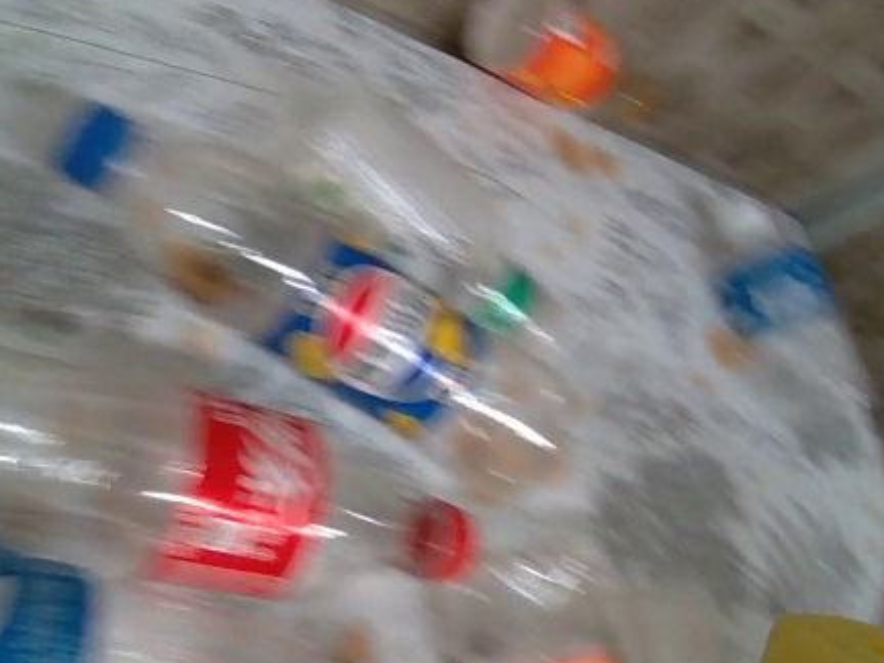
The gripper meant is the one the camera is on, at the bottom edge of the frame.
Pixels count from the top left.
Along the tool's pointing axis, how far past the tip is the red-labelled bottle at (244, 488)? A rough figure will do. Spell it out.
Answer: Twelve centimetres.
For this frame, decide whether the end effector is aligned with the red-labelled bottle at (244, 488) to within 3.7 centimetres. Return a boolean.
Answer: False
